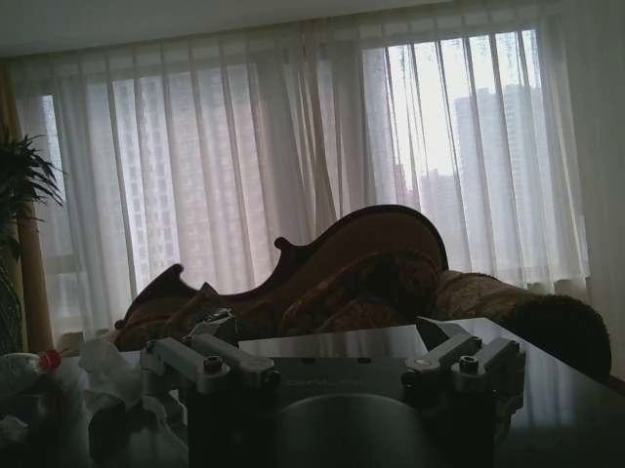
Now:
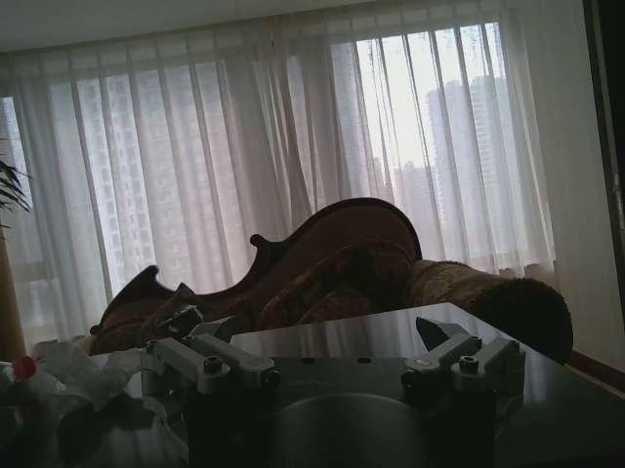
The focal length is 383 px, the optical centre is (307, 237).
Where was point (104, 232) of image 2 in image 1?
[132, 229]
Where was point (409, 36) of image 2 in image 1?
[442, 42]
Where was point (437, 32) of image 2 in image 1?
[471, 39]
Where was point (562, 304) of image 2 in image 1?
[599, 324]
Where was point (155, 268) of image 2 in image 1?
[180, 266]
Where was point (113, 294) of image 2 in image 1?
[138, 291]
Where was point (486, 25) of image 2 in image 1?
[523, 32]
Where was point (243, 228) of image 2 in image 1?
[267, 230]
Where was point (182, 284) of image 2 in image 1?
[206, 283]
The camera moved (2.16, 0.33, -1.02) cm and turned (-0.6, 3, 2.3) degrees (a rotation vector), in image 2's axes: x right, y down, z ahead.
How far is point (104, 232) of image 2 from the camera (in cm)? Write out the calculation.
In image 1: (132, 229)
Lens distortion: small
With the camera's turn undone = (132, 229) rotated by (0.6, -3, -2.3) degrees = (107, 232)
Shift in x = 107 − 104 = 3 px, too small to triangulate
Depth ≈ 245.2 cm
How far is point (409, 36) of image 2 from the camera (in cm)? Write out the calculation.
In image 1: (442, 42)
Lens distortion: small
With the camera's turn undone = (442, 42) rotated by (0.6, -3, -2.3) degrees = (413, 35)
Shift in x = 413 − 409 = 4 px, too small to triangulate
Depth ≈ 245.4 cm
